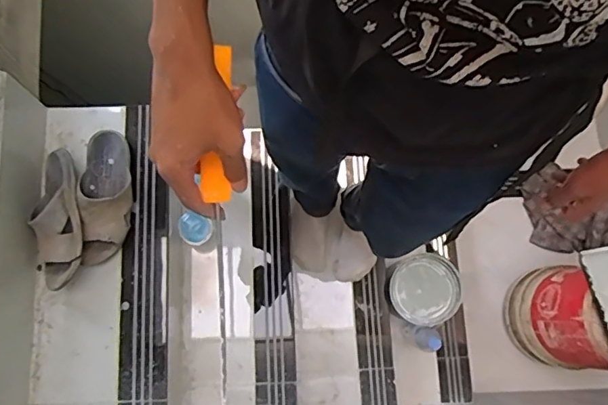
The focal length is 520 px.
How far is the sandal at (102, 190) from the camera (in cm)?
105.4
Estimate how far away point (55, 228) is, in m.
0.968
